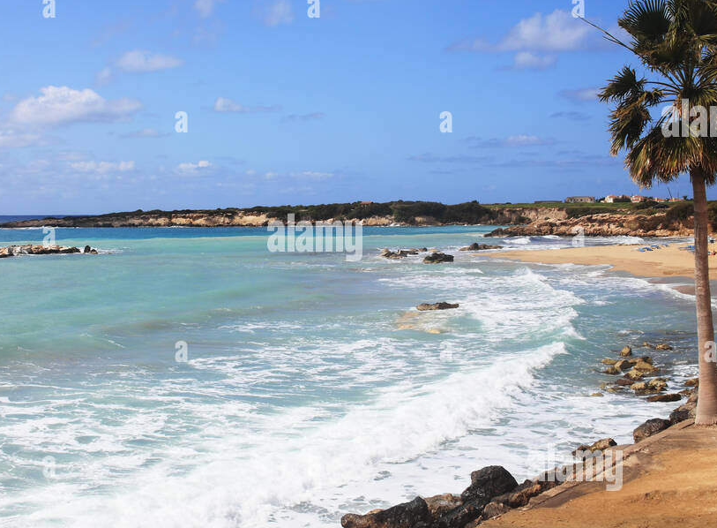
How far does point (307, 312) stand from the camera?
3212 centimetres

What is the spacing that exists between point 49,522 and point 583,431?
10.3 m

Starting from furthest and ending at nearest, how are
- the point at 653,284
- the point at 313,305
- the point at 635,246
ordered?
the point at 635,246 > the point at 653,284 > the point at 313,305

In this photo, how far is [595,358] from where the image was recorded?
22.3m

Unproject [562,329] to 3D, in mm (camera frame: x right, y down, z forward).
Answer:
(7680, 2512, 26809)

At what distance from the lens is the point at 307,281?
154 ft

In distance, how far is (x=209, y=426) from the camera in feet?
47.6

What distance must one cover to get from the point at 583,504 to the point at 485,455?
4326 mm

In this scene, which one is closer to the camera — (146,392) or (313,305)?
(146,392)

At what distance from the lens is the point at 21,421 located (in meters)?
14.5

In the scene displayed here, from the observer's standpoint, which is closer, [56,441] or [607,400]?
[56,441]

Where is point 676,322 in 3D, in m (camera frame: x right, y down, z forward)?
(12.74, 2.38, 28.72)

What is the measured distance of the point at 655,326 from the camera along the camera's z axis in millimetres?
28098

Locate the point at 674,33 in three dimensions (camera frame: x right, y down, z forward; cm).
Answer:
(494, -362, 1134)

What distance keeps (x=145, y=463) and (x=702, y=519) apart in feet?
28.8

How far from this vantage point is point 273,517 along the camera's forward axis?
10.4 meters

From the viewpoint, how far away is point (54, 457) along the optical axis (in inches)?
485

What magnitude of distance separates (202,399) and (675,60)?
1211 centimetres

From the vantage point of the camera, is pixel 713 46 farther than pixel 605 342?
No

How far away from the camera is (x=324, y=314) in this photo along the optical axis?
3122 centimetres

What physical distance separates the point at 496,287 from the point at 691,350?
19.5m

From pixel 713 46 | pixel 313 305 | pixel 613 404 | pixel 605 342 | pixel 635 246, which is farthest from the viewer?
pixel 635 246

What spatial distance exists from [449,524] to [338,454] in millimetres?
3756
